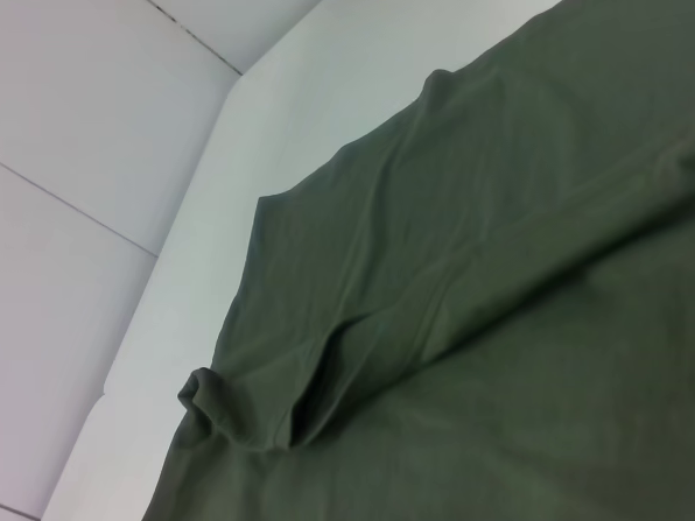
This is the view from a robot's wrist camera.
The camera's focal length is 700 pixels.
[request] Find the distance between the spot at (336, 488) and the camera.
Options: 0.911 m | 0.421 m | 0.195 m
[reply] 0.421 m
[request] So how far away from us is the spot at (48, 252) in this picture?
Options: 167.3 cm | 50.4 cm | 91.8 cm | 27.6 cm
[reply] 91.8 cm
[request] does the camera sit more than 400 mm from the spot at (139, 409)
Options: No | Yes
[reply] Yes
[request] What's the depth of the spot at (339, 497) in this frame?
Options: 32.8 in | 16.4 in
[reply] 16.4 in
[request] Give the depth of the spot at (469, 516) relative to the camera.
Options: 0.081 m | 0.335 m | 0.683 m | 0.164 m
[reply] 0.335 m
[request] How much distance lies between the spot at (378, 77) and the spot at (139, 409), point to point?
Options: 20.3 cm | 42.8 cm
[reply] 42.8 cm
